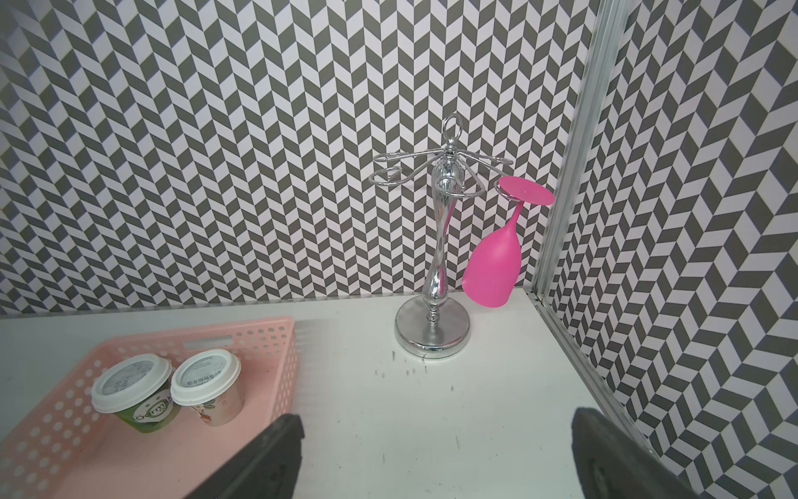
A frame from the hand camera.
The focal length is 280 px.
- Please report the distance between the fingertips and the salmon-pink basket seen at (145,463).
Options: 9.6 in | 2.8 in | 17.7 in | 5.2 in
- 17.7 in
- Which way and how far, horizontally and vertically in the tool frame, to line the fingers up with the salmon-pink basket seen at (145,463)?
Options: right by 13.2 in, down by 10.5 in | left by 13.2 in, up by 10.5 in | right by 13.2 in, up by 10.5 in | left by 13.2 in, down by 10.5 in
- left by 13.2 in, down by 10.5 in
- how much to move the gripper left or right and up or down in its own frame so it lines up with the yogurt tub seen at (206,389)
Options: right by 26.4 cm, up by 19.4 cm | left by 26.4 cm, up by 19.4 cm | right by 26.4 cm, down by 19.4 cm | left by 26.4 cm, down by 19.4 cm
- left by 26.4 cm, down by 19.4 cm
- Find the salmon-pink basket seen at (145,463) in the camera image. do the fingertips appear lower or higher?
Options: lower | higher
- higher
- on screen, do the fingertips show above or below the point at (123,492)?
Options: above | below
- above
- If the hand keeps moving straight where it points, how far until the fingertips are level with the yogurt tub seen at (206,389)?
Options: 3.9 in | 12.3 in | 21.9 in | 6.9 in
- 6.9 in
